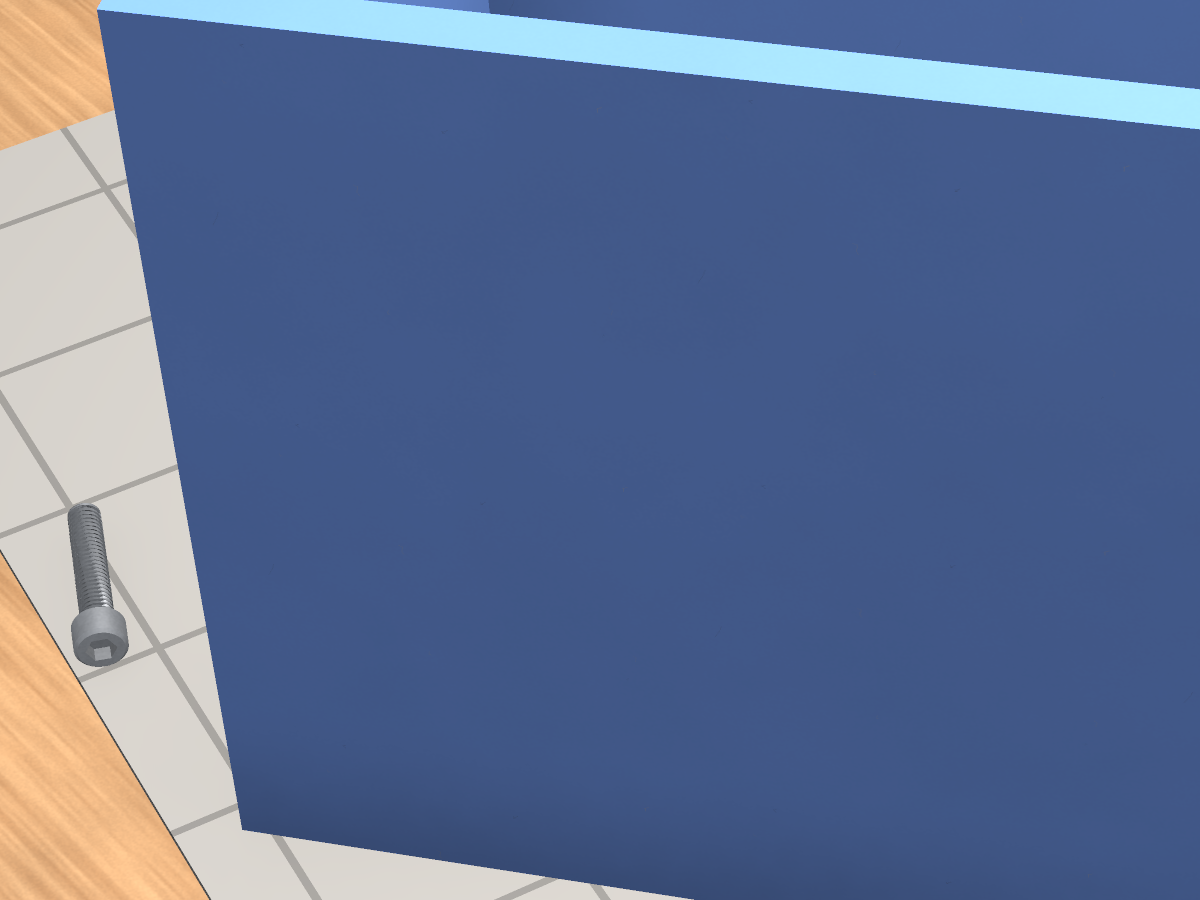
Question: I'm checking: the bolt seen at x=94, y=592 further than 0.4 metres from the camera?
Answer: yes

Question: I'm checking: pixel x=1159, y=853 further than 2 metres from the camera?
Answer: no

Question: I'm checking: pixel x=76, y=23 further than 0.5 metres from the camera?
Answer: yes

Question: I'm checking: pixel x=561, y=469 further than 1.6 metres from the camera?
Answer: no

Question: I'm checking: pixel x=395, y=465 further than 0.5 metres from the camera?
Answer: yes

